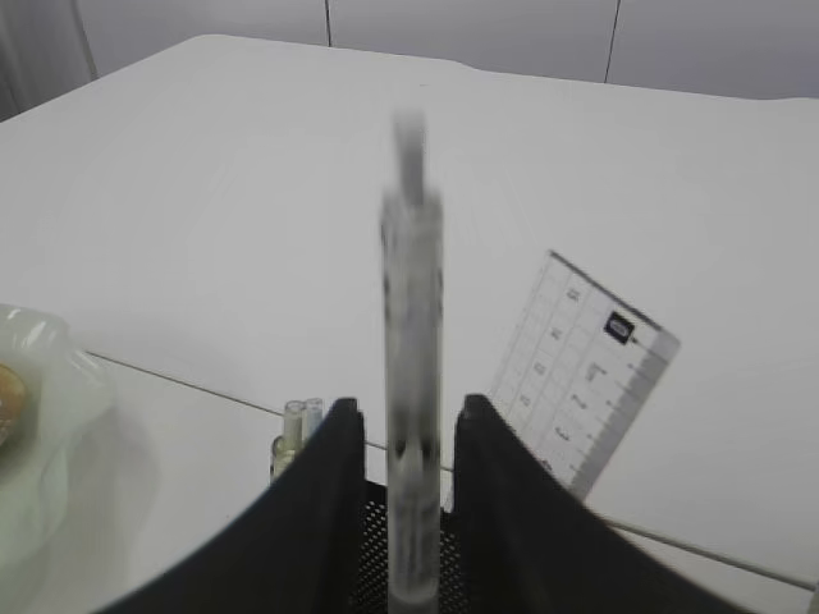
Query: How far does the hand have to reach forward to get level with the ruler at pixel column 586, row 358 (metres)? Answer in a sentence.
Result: The approach-axis offset between the TCP and the ruler at pixel column 586, row 358 is 0.005 m.
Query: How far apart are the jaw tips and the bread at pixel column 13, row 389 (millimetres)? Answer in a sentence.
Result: Distance from the claw tips to the bread at pixel column 13, row 389 is estimated at 288 mm.
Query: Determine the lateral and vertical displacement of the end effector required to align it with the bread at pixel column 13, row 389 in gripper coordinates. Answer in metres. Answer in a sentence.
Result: The in-plane displacement from the gripper axis to the bread at pixel column 13, row 389 amounts to 0.198 m left and 0.110 m down.
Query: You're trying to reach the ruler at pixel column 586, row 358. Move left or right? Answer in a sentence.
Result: Aligning the TCP with the ruler at pixel column 586, row 358 requires a shift to the right.
